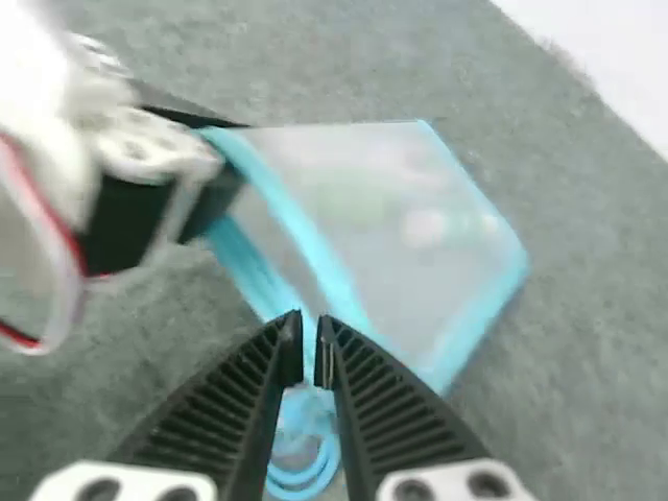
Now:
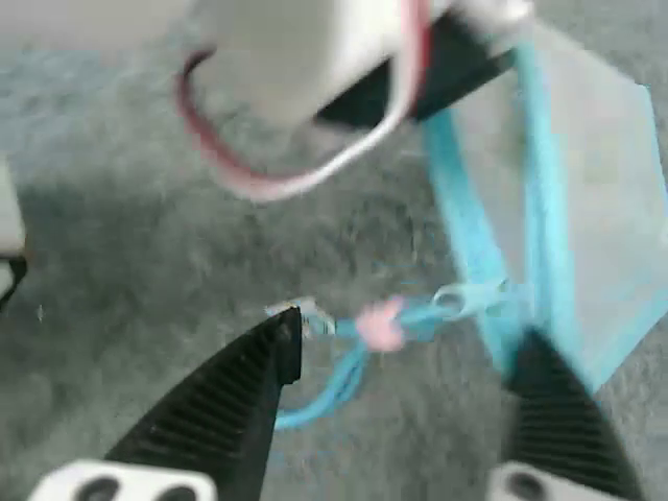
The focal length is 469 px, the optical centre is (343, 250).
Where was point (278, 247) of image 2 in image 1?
[178, 382]
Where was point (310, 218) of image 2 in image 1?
[202, 345]
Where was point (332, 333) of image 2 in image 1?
hidden
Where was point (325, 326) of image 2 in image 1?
hidden
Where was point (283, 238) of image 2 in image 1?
[181, 371]
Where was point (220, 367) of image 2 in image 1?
on the gripper
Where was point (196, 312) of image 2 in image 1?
hidden
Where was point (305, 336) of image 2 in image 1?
hidden
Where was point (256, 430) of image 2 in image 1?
on the gripper
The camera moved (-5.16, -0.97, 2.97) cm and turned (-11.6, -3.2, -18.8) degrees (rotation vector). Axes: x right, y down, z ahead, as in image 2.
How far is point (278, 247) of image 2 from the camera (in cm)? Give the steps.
In image 1: (178, 382)
Lens distortion: small
Corrected for the turn = (178, 382) rotated by (11.6, 3.2, 18.8) degrees = (193, 231)
Parallax in x = 193 - 278 = -85 px
Pixels from centre = 193 - 343 = -150 px
Depth = (focal length × move right - pixels from centre × move ahead) / parallax = (469 × (-5.16) - (-150) × 2.97) / (-85) = (-2420.04 - (-445.5)) / (-85) = -1974.54 / (-85) = 23.2 cm
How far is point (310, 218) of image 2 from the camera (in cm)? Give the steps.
In image 1: (202, 345)
Lens distortion: small
Corrected for the turn = (202, 345) rotated by (11.6, 3.2, 18.8) degrees = (224, 205)
Parallax in x = 224 - 310 = -86 px
Pixels from centre = 224 - 343 = -119 px
Depth = (focal length × move right - pixels from centre × move ahead) / parallax = (469 × (-5.16) - (-119) × 2.97) / (-86) = (-2420.04 - (-353.43)) / (-86) = -2066.61 / (-86) = 24.0 cm
